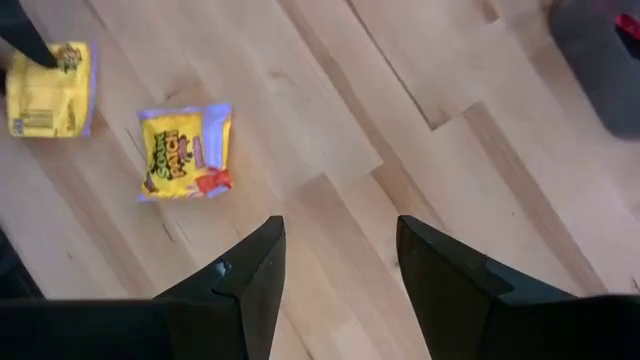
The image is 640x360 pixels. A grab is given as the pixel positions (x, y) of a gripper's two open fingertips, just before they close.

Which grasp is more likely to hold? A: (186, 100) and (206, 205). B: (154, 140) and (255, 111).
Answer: A

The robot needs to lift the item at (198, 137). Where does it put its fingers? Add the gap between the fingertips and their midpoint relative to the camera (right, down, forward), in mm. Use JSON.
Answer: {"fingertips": [[141, 155], [243, 145]], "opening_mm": 90, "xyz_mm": [-104, -23, 267]}

